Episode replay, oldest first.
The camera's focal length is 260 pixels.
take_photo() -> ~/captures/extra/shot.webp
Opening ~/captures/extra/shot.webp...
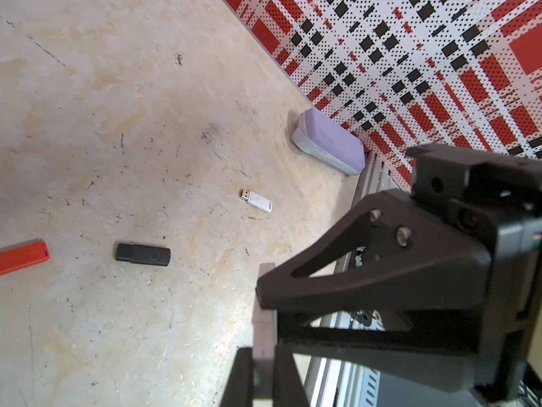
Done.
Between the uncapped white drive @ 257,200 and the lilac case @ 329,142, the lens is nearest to the uncapped white drive.
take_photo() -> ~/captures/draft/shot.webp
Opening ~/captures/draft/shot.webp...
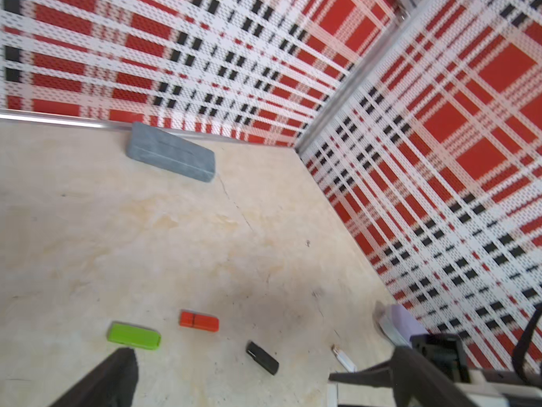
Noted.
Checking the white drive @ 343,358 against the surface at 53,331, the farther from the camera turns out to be the white drive @ 343,358.
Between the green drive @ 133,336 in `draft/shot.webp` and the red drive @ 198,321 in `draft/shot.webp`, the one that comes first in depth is the green drive.
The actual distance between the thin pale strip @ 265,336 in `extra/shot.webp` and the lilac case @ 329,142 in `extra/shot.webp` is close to 18 inches.
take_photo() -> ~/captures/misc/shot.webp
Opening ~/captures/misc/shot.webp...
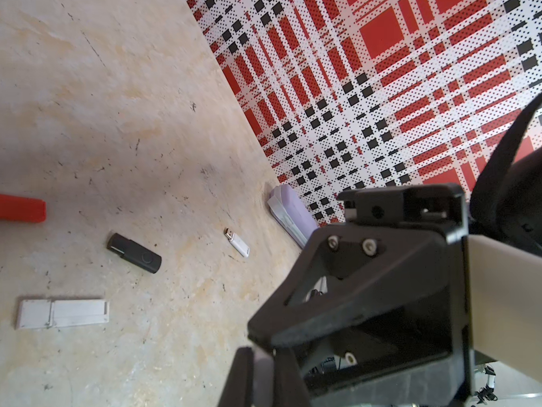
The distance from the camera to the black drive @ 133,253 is 10 inches.
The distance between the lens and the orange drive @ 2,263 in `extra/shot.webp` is 8 inches.
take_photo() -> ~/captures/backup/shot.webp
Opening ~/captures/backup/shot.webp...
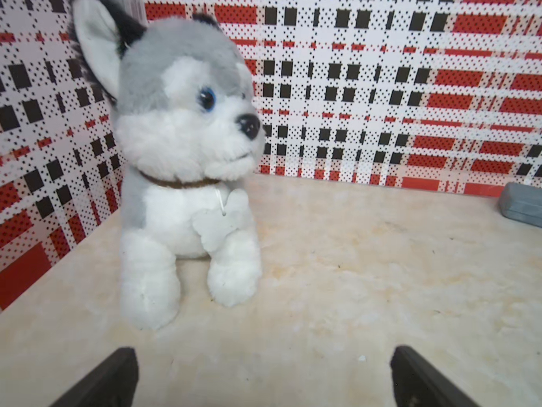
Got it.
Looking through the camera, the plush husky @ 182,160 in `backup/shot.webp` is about 7 inches away.
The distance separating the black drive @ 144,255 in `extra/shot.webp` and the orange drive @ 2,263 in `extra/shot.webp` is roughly 4 inches.
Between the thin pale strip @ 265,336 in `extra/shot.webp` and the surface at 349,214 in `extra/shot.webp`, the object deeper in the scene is the surface at 349,214 in `extra/shot.webp`.
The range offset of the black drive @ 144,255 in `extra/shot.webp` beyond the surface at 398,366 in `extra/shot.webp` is 7 inches.
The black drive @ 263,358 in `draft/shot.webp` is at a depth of 15 inches.
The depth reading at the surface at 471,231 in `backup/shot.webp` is 15 inches.
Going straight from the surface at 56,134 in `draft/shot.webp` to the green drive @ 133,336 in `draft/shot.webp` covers 13 inches.
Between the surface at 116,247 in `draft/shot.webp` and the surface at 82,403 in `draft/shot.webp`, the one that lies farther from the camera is the surface at 116,247 in `draft/shot.webp`.
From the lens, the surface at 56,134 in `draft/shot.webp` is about 16 inches away.
